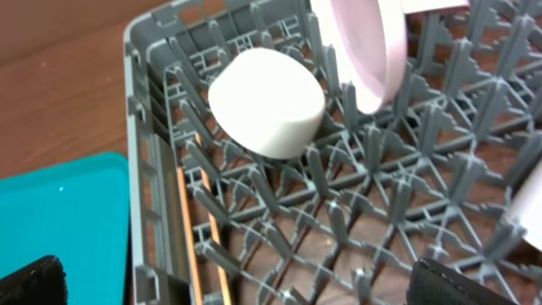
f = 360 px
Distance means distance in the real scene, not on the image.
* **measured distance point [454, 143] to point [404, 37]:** 13.9 centimeters
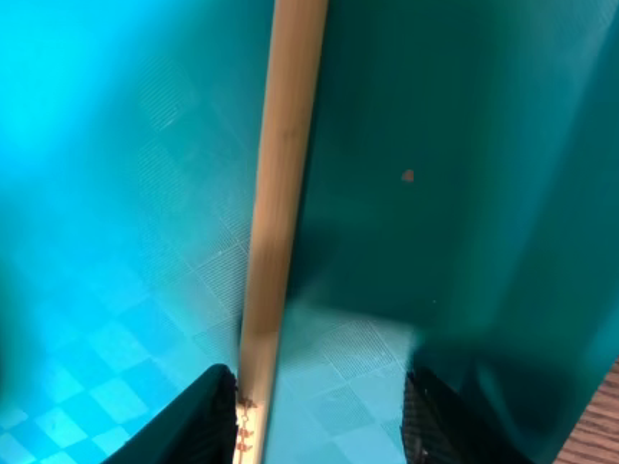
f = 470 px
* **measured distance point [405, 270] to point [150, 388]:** 7.0 centimeters
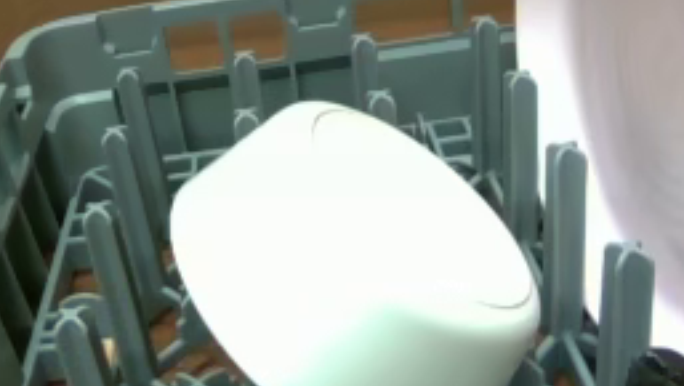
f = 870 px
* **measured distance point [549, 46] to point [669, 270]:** 10.5 centimeters
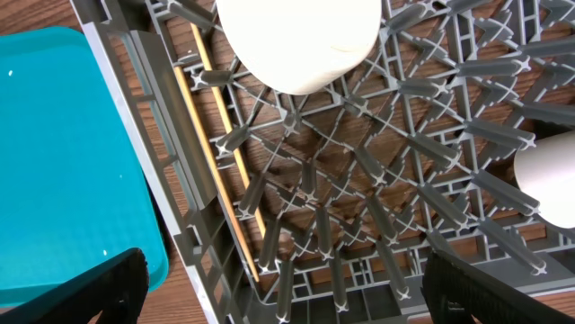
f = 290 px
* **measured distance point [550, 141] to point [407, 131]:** 10.8 centimeters
